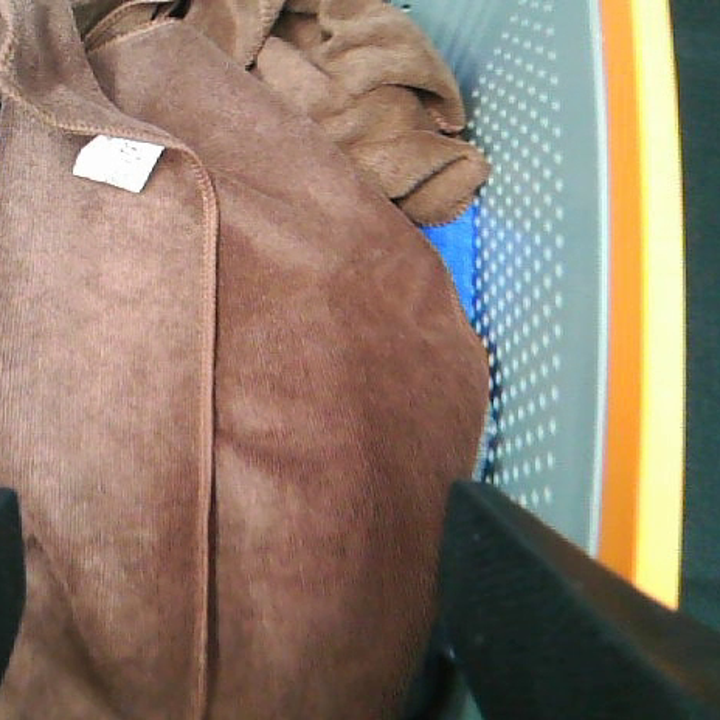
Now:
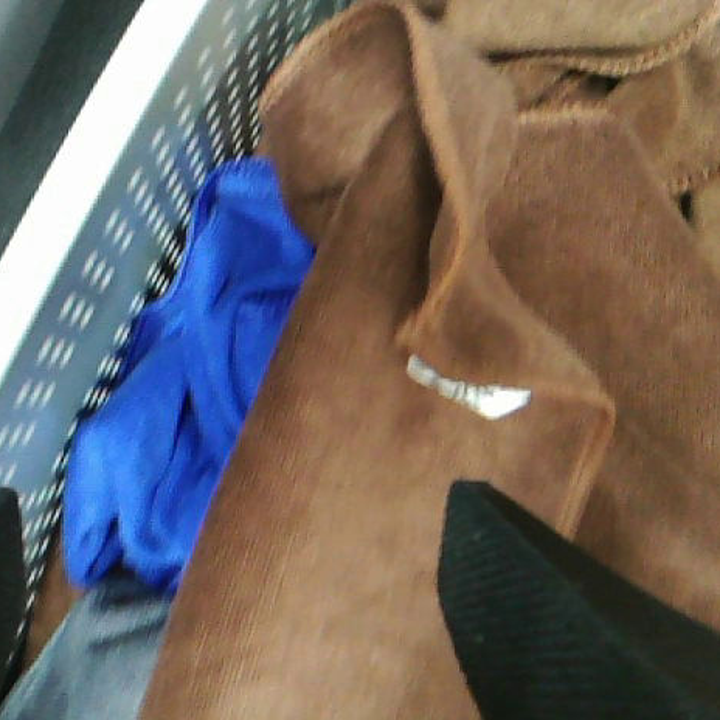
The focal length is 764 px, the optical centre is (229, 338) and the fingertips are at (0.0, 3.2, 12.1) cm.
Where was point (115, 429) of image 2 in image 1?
out of view
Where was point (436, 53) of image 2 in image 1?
out of view
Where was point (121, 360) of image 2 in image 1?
out of view
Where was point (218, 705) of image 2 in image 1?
out of view
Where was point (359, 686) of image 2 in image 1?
[97, 374]
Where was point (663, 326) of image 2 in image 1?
[248, 129]
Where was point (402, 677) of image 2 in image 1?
[128, 363]
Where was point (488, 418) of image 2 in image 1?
[142, 198]
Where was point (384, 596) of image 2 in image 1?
[100, 317]
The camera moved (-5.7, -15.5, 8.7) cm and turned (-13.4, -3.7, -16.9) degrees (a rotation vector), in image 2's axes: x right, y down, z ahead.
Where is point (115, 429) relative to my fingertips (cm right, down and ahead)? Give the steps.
In image 1: out of view, so can't triangulate
Estimated depth ~ 21.8 cm
Right of the camera = (x - centre x) * depth / focal length = (115 - 229) * 21.8 / 764 = -3.3 cm
Down from the camera = (y - centre y) * depth / focal length = (429 - 338) * 21.8 / 764 = 2.6 cm
Offset = (right, down, depth) - fingertips = (-3.3, 2.6, 21.8) - (0.0, 3.2, 12.1) = (-3.3, -0.6, 9.7) cm
Between the fingers? no
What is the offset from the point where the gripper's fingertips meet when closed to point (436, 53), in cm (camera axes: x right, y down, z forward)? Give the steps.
In image 1: out of view, so can't triangulate
Estimated depth ~ 16.4 cm
Right of the camera = (x - centre x) * depth / focal length = (436 - 229) * 16.4 / 764 = 4.4 cm
Down from the camera = (y - centre y) * depth / focal length = (53 - 338) * 16.4 / 764 = -6.1 cm
Offset = (right, down, depth) - fingertips = (4.4, -6.1, 16.4) - (0.0, 3.2, 12.1) = (4.4, -9.3, 4.3) cm
Between the fingers? no
